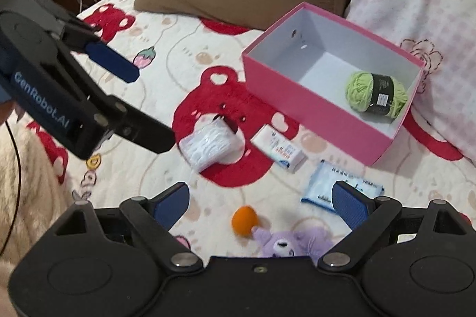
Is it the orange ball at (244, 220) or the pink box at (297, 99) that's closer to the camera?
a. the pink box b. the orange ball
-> b
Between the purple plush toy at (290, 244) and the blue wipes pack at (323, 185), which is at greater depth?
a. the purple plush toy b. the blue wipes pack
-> b
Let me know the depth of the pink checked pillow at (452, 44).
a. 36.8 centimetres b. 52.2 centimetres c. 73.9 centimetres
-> a
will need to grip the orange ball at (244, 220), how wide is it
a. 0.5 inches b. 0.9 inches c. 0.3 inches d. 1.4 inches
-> d
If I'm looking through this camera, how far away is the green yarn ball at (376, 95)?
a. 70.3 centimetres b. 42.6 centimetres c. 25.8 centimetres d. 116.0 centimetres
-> b
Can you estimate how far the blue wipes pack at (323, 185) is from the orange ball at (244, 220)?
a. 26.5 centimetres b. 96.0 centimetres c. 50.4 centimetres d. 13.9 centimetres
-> d
